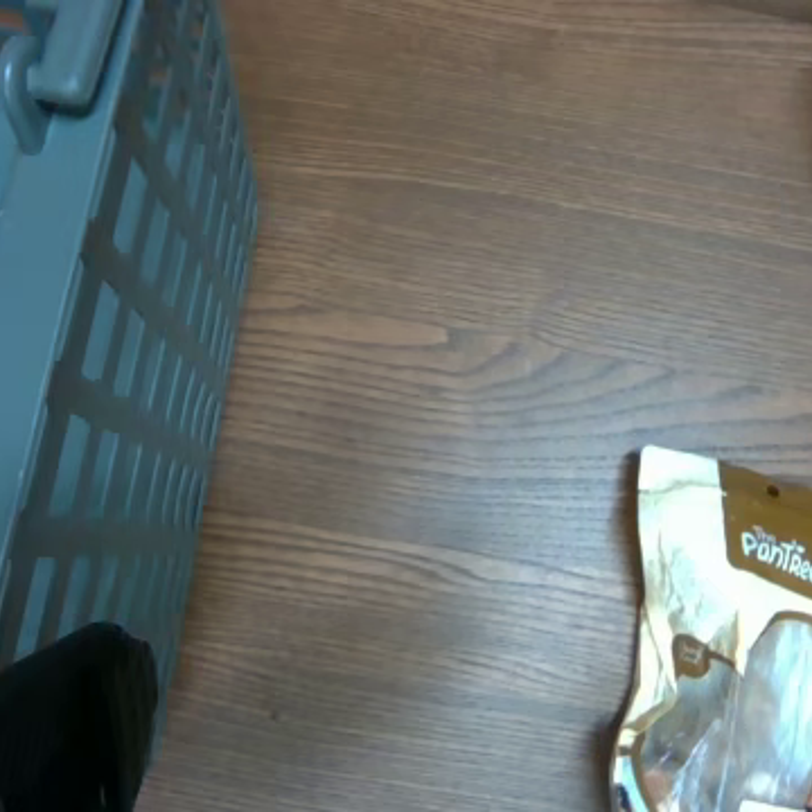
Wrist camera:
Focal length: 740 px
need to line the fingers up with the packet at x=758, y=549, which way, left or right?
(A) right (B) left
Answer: A
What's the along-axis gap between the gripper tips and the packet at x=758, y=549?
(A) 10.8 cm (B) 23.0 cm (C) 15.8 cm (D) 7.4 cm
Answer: B
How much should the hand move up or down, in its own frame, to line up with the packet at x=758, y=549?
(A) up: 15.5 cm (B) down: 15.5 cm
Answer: B
